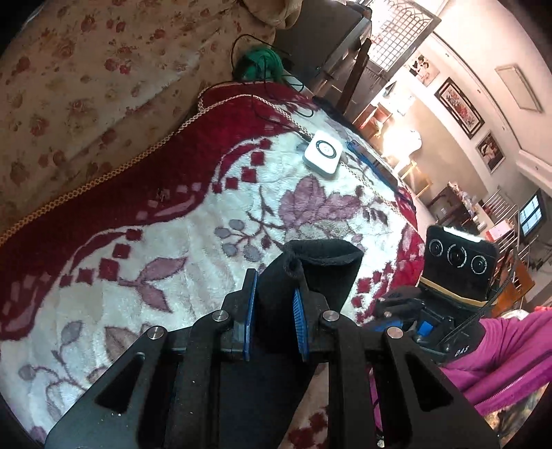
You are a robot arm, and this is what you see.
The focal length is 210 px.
1. How far is the flowered blanket at <155, 241> from me, looking through this camera? Tell me briefly.
229 millimeters.
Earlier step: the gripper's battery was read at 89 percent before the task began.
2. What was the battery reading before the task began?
The battery was at 89 percent before the task began.
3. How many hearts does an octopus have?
An octopus has three hearts.
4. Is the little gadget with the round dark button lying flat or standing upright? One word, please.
Flat
5. How far from the camera would you say the spot at <150, 112> is? Tell me briefly.
About 266 millimeters.
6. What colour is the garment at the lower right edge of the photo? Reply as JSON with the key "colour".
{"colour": "pink"}
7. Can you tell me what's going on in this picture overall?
Black gripper fingers reach over a patterned fabric with flowers and leaves, where a small white device and a green item are lying. Another floral fabric is at the upper left, and someone's sleeve and some black equipment show at the right. Behind them is a room with pale walls, framed pictures and wooden furniture, all bent by a wide-angle lens.
